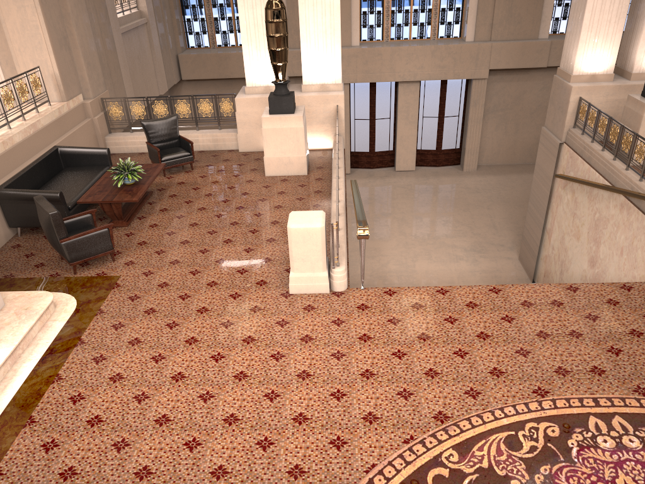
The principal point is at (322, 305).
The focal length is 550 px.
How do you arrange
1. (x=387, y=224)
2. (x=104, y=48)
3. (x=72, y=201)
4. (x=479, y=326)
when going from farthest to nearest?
1. (x=387, y=224)
2. (x=104, y=48)
3. (x=72, y=201)
4. (x=479, y=326)

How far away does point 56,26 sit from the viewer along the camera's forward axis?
9233mm

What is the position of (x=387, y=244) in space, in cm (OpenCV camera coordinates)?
(157, -149, 1348)

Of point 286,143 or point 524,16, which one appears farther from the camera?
point 524,16

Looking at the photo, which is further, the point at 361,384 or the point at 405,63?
the point at 405,63

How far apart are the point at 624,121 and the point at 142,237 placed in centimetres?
788

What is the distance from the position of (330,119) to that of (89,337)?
6268mm

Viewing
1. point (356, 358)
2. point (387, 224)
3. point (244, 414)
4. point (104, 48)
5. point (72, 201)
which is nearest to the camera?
point (244, 414)

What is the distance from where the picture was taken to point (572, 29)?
9727mm

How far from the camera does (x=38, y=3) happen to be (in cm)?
872

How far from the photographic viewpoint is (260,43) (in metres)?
9.60

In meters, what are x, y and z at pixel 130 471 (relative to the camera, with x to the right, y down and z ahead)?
(-1.43, 1.23, 4.13)

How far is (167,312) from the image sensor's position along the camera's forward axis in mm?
5896

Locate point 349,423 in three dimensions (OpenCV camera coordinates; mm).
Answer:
(219, 945, 4442)

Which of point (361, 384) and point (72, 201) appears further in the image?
point (72, 201)

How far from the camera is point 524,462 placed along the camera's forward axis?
4.06 meters

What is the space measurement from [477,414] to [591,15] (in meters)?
8.12

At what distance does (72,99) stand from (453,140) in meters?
11.5

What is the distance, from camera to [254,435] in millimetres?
4382

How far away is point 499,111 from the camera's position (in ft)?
55.5

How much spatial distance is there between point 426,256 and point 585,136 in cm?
434

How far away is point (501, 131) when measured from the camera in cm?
1724

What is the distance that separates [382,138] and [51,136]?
1077 centimetres
